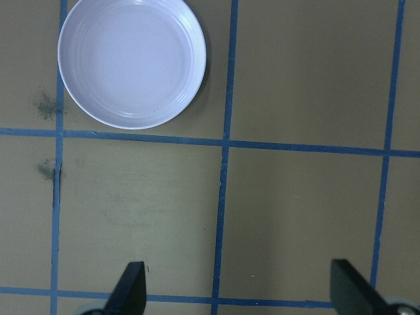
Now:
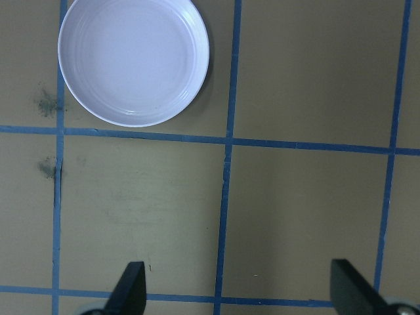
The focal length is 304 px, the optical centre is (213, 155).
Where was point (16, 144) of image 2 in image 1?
[15, 146]
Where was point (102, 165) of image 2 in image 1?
[100, 167]
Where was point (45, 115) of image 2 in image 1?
[45, 118]
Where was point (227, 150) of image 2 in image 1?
[224, 152]
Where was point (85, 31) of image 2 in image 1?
[84, 35]
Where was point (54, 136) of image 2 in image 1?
[54, 138]
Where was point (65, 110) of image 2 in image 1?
[64, 113]
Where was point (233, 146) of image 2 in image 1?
[229, 148]
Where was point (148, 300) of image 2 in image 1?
[148, 301]
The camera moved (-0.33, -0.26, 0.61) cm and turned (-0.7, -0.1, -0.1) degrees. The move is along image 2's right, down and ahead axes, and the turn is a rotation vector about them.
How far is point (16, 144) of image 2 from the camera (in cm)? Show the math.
In image 1: (15, 146)
Lens distortion: small
Without the rotation = (15, 146) rotated by (0.7, 0.1, 0.1) degrees = (16, 142)
Shift in y = 142 − 144 = -2 px, too small to triangulate
Depth by eye ≈ 42.8 cm
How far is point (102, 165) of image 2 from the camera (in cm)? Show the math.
In image 1: (100, 167)
Lens distortion: small
Without the rotation = (100, 167) rotated by (0.7, 0.1, 0.1) degrees = (101, 163)
Shift in y = 163 − 165 = -2 px, too small to triangulate
Depth by eye ≈ 43.3 cm
